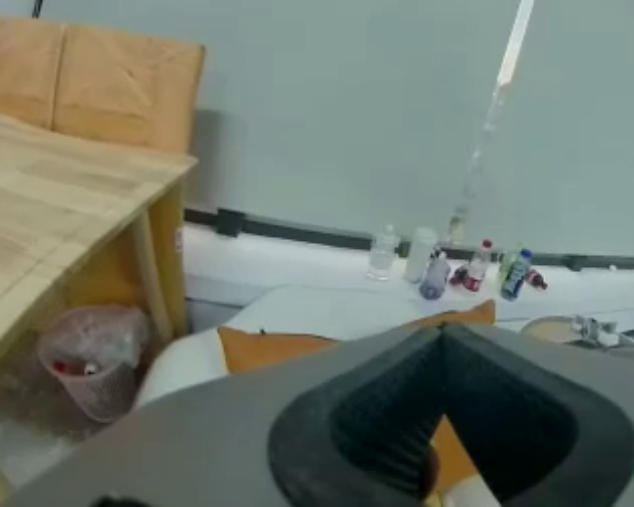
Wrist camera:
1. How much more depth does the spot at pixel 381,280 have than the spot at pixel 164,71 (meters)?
Roughly 0.381 metres.
